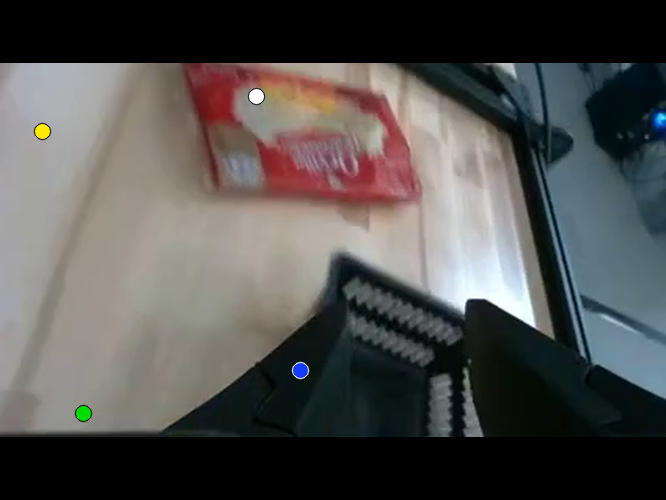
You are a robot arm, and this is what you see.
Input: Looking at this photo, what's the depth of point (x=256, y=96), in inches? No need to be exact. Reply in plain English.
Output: That's 13 in.
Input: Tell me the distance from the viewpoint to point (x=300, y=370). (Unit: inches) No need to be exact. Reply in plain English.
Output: Looks like 3 in.
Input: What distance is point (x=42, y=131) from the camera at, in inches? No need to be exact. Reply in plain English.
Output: Its depth is about 10 in.
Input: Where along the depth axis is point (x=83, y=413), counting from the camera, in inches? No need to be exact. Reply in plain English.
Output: That's 8 in.
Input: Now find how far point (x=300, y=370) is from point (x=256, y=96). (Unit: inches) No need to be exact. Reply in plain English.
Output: Roughly 11 in.
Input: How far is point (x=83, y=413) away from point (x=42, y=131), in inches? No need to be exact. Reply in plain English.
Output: The distance is about 5 in.
